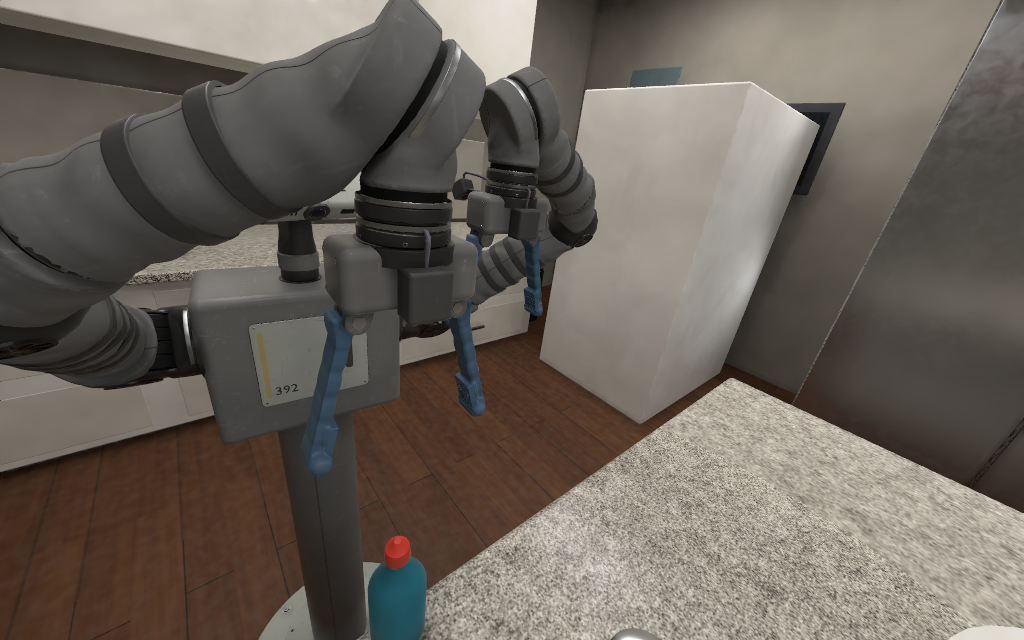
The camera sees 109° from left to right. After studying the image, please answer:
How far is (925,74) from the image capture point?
231.4 centimetres

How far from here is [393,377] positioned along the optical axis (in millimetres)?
777

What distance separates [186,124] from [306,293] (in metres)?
0.469

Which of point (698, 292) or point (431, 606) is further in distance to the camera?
point (698, 292)

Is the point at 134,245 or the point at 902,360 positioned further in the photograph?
the point at 902,360

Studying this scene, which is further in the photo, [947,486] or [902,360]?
[902,360]

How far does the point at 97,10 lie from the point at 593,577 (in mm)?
2595

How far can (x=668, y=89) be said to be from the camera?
197.9cm

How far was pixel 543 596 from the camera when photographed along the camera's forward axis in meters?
0.559

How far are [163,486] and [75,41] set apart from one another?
2321mm

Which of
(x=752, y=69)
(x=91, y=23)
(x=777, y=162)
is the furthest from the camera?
(x=752, y=69)

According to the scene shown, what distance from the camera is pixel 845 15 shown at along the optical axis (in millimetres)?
2532

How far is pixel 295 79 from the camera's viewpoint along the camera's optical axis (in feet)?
0.629

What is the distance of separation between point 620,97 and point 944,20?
2023 millimetres

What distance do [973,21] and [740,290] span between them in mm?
1906

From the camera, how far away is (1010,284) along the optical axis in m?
1.522

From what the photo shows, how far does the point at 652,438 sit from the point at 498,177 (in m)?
0.772

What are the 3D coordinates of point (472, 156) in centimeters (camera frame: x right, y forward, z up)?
(-38.1, 355.0, 157.5)

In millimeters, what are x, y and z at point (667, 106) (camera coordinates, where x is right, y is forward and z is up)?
(843, 1998, 1158)

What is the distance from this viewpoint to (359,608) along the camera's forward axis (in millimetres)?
1079

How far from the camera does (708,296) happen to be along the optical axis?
7.866ft

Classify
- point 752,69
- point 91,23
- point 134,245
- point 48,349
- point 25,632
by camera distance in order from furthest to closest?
point 752,69 → point 91,23 → point 25,632 → point 48,349 → point 134,245

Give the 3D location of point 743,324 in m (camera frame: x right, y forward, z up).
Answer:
(2.109, 3.357, -0.041)
